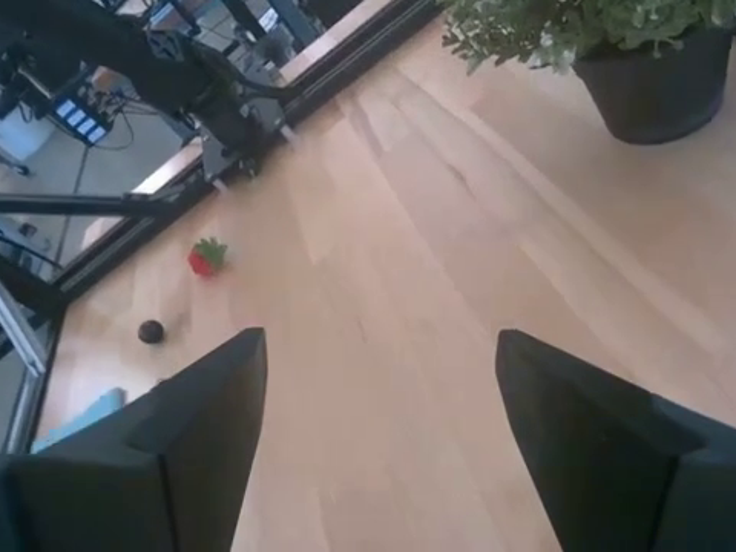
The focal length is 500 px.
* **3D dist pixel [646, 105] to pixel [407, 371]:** 21.2cm
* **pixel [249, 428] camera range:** 8.9cm
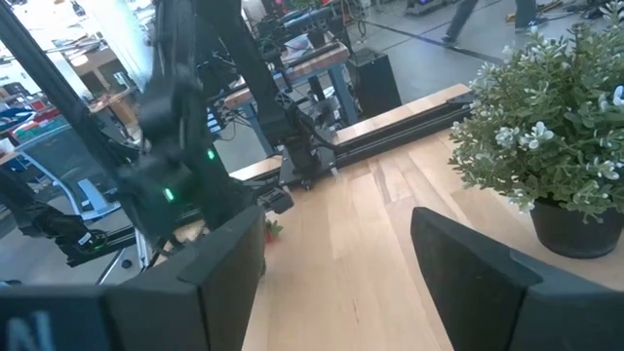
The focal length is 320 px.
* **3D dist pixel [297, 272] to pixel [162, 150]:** 24.6cm
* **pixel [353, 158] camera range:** 65.7cm
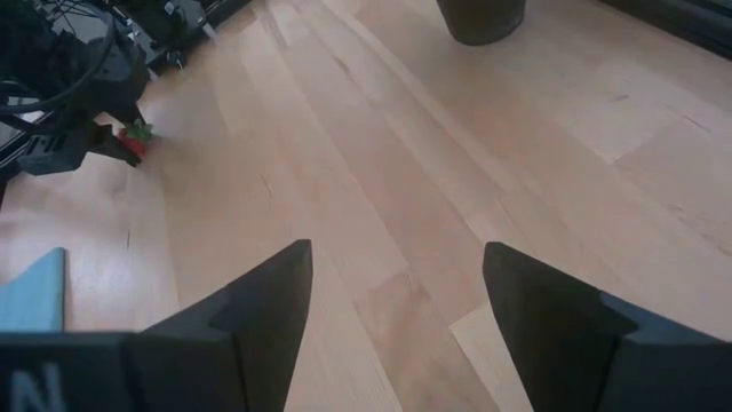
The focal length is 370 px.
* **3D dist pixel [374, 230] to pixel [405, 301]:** 5.9cm
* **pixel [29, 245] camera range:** 45.6cm
